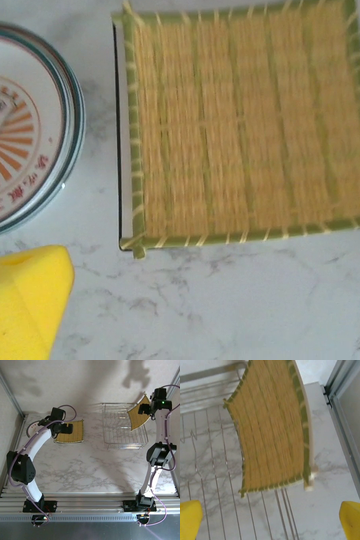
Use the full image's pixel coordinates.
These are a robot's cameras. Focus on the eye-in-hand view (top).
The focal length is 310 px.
**Question:** Suppose you drive the end effector forward by 7 cm. Would you still come up short of the round plate at pixel (12, 166)?
**Answer:** yes

**Question:** Looking at the image, how far left or right of the fingertips is the round plate at pixel (12, 166)?
**Answer:** Maybe 18.5 cm to the left.

